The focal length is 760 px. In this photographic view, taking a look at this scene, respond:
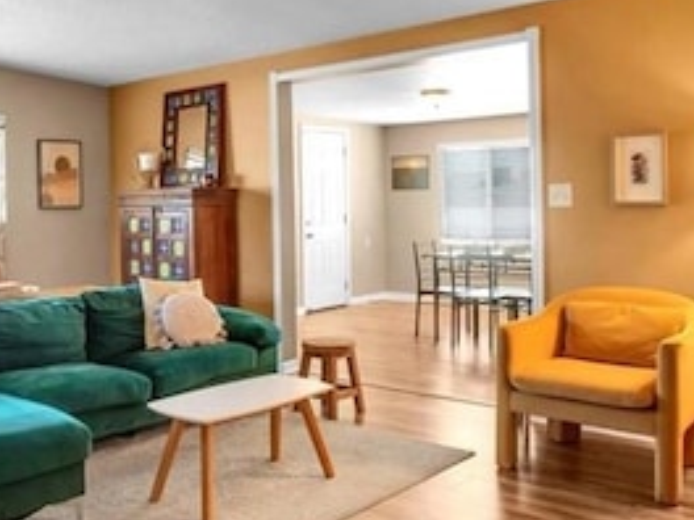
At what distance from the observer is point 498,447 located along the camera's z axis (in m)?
3.76

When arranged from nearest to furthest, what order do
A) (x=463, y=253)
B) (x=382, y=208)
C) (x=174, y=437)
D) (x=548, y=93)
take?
(x=174, y=437)
(x=548, y=93)
(x=463, y=253)
(x=382, y=208)

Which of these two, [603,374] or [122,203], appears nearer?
[603,374]

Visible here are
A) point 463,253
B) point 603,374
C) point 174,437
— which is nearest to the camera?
point 174,437

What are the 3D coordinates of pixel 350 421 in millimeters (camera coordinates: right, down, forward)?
(-15, 904, 4454)

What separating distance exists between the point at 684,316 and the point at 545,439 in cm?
95

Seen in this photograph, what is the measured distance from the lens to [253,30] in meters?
4.92

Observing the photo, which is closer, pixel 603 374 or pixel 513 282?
pixel 603 374

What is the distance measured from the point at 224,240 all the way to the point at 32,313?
2139 mm

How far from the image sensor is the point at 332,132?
9.09 metres

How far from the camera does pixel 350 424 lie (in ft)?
14.4

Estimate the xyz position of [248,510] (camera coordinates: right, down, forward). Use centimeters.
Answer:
(-42, 101, 312)

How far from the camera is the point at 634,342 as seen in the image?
3.91 meters

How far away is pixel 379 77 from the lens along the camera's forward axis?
20.2ft

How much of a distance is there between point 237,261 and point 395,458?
2477 millimetres

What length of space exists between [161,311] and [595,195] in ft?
8.00

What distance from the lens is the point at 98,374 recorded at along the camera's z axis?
3657 millimetres

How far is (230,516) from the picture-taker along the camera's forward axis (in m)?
3.06

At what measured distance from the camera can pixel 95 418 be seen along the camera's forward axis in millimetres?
3597

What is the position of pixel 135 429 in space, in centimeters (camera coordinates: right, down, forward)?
(-113, 89, 394)

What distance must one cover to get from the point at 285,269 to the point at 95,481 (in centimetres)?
267

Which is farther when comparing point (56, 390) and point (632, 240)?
point (632, 240)

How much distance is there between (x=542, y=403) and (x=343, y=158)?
5983 millimetres
